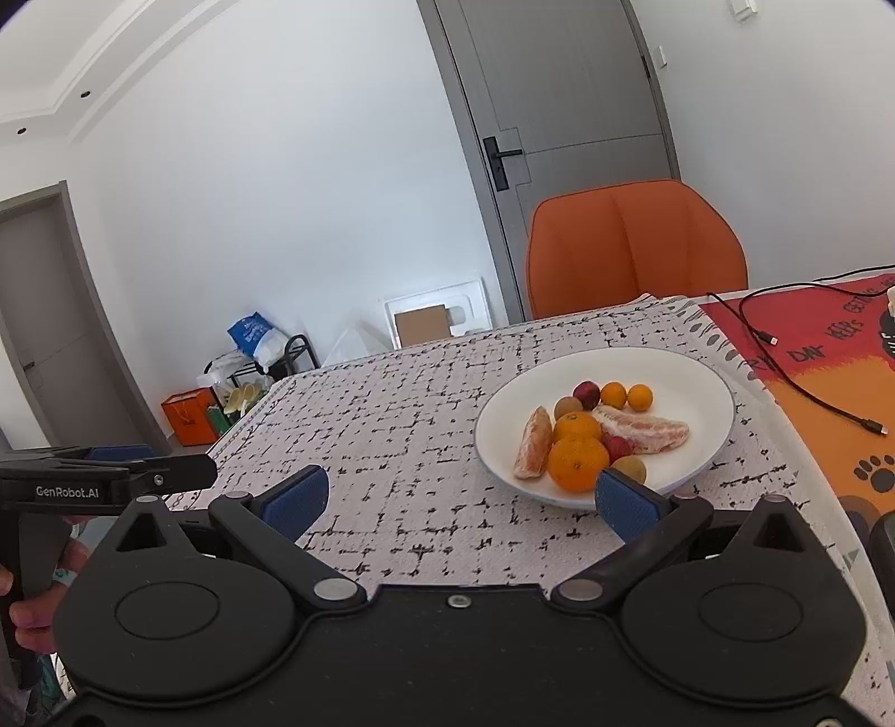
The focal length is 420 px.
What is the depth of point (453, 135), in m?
1.543
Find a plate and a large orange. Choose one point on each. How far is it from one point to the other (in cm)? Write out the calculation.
Plate: pixel (688, 392), depth ≈ 31.5 cm
Large orange: pixel (576, 460), depth ≈ 26.3 cm
Gap in the image plane ≈ 12.3 cm
Depth gap = 31.5 - 26.3 = 5.2 cm
Distance = sqrt(gap in the image plane^2 + depth gap^2) = sqrt(12.3^2 + 5.2^2) = 13.4 cm
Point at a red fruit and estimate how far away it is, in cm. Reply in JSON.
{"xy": [585, 392], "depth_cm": 35.7}
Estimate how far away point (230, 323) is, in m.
2.059
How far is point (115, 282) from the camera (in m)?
2.002
